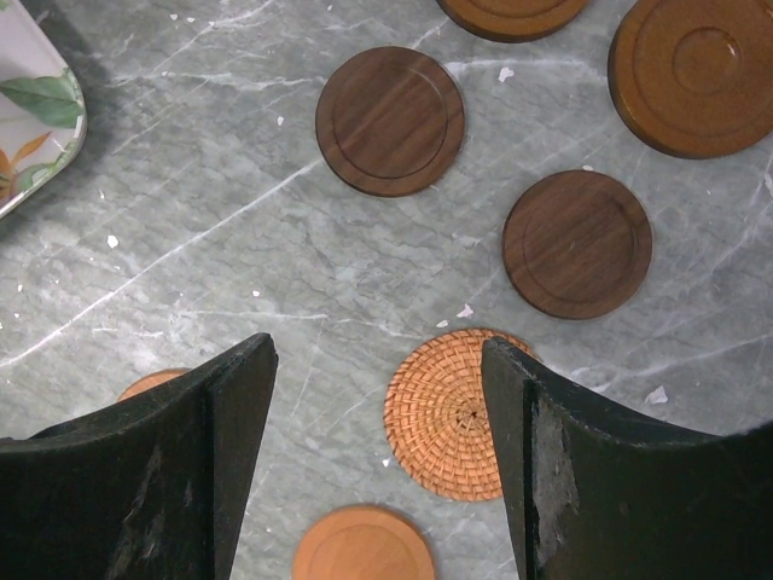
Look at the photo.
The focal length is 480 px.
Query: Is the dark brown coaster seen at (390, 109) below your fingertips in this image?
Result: No.
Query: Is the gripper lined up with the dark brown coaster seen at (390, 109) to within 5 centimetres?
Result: Yes.
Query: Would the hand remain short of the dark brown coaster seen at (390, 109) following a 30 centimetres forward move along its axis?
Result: No.
